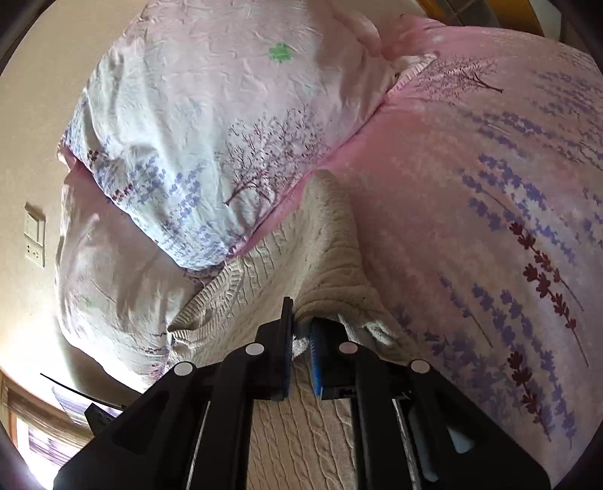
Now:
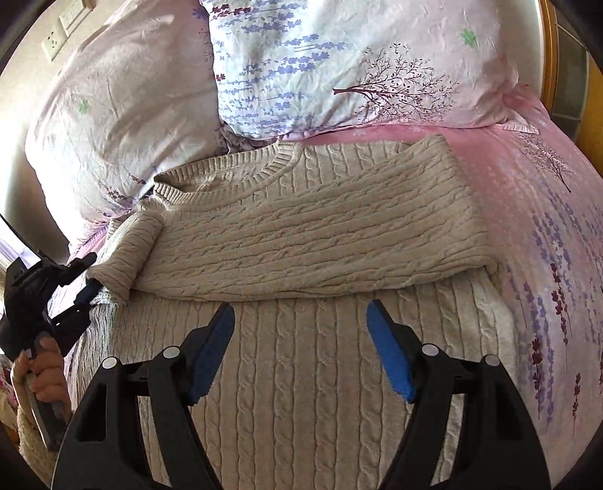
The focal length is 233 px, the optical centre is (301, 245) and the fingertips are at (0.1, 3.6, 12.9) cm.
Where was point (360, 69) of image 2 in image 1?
[226, 173]
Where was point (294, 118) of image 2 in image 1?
[221, 240]
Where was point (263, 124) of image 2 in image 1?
[208, 256]
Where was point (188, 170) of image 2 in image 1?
[186, 313]
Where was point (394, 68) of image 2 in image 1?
[248, 148]
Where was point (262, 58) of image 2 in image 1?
[167, 214]
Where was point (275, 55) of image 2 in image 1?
[171, 206]
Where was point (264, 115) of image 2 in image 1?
[201, 251]
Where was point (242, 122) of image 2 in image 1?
[194, 262]
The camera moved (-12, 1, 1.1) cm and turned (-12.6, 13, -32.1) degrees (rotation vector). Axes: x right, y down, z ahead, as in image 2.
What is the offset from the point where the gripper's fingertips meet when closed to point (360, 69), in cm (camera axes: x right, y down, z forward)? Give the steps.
Same point in image 1: (226, 173)
Lens distortion: too large to triangulate
Depth by eye: about 18.1 cm
Right of the camera: about 6.1 cm
Down from the camera: about -17.9 cm
From the fingertips = (right, down, depth) - fingertips = (6.1, -17.9, 18.1) - (0.1, 3.6, 12.9) = (6.0, -21.5, 5.2) cm
Between the fingers? no
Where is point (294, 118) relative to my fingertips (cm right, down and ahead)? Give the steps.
Same point in image 1: (221, 240)
Lens distortion: large, but it mostly cancels out here
Corrected for the turn = (221, 240) rotated by (12.6, -13, 32.1) degrees = (186, 121)
Shift in x = 186 - 294 = -108 px
Pixels from centre = 186 - 301 = -115 px
Depth = (focal length * move right - pixels from centre * move ahead) / shift = (233 * (-12) - (-115) * 1.1) / (-108) = (-2796 - (-126.5)) / (-108) = -2669.5 / (-108) = 24.7 cm
Right of the camera: about -0.7 cm
Down from the camera: about -15.0 cm
From the fingertips = (right, down, depth) - fingertips = (-0.7, -15.0, 24.7) - (0.1, 3.6, 12.9) = (-0.8, -18.6, 11.8) cm
Between the fingers? no
